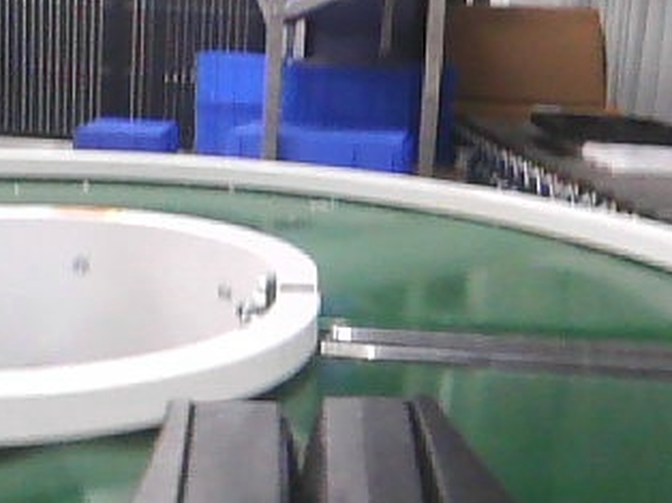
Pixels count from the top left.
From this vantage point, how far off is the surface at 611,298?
~114.9 centimetres

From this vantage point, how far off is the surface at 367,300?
~108.2 centimetres

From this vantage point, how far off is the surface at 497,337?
~98.3 centimetres

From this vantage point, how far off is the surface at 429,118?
~253.6 centimetres

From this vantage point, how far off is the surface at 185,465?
~10.5 centimetres

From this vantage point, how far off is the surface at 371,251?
~131.7 centimetres

